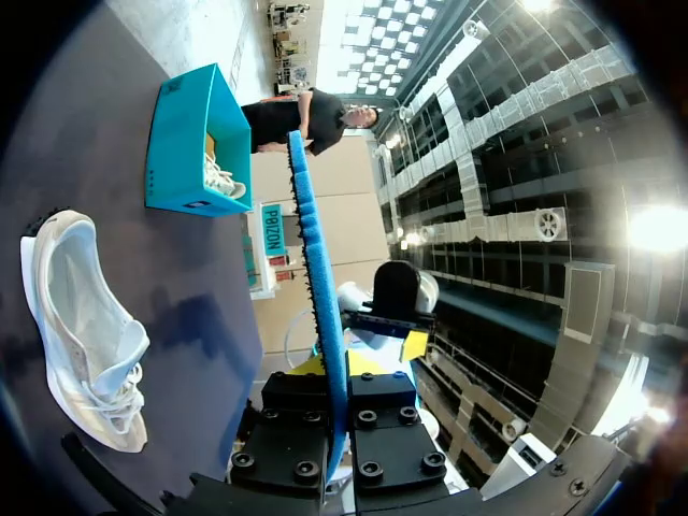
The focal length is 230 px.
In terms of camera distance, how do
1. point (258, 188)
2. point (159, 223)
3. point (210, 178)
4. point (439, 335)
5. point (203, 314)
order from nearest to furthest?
1. point (159, 223)
2. point (210, 178)
3. point (203, 314)
4. point (258, 188)
5. point (439, 335)

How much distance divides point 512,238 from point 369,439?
456.8cm

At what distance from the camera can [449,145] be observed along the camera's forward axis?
453.0 centimetres

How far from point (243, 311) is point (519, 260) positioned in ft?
16.256

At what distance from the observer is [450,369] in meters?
5.272

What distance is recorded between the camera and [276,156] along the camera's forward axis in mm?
2385

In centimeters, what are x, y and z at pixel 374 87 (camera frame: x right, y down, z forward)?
(115.6, -626.5, 626.9)

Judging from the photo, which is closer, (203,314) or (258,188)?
(203,314)

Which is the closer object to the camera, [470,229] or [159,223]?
[159,223]

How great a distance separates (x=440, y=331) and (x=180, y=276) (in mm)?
6616

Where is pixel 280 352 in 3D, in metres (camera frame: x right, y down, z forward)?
(-0.633, 0.903, 2.134)

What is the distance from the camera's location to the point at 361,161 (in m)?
2.495

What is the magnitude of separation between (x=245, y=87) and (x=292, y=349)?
471.4cm

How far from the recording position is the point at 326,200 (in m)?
2.433

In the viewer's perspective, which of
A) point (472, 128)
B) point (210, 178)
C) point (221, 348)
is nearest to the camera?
point (210, 178)

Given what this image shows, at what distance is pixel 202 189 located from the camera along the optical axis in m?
0.316

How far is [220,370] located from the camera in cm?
53.1

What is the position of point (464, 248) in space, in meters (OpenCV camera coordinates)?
(3.178, -0.376, 5.280)

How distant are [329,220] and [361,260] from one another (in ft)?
1.791

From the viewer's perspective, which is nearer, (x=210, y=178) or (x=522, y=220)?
(x=210, y=178)

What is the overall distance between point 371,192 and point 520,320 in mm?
3594

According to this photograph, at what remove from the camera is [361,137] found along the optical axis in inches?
98.24

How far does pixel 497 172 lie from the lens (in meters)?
3.870
